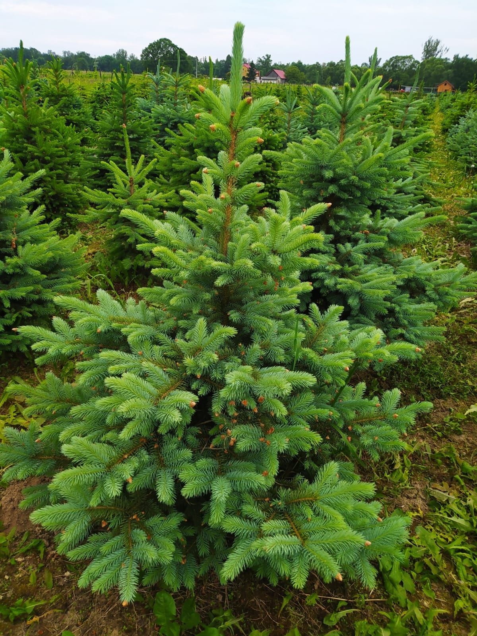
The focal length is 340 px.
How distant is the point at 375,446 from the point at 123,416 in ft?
5.03

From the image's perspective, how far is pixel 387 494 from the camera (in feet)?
8.56

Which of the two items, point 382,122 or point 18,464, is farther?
point 382,122

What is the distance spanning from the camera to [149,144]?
233 inches

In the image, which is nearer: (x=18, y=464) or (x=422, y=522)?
(x=18, y=464)

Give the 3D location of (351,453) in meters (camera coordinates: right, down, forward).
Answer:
(0.74, 0.89, 2.22)

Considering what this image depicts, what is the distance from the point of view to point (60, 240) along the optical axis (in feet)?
11.5

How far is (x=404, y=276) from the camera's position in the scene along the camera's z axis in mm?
3096

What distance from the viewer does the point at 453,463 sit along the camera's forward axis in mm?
2883

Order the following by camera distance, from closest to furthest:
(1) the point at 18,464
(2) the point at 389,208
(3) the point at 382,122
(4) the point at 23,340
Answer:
(1) the point at 18,464, (4) the point at 23,340, (2) the point at 389,208, (3) the point at 382,122

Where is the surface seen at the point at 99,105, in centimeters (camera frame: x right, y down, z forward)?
(-462, -711, 1131)

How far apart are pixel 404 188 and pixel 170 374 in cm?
415

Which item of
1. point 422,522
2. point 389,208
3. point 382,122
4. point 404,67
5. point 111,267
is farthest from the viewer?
point 404,67

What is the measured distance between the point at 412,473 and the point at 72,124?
7.42 m

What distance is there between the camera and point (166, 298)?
2.10m

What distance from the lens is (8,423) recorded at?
9.37 ft

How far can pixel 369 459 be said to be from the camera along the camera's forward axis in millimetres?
2846

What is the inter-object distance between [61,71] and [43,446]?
32.0 feet

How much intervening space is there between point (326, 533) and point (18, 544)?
1.95 meters

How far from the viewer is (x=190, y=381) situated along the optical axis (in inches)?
74.1

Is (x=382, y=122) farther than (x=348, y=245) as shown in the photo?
Yes

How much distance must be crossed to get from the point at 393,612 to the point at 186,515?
130 cm

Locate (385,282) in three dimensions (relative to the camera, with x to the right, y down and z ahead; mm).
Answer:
(1238, -300, 2855)
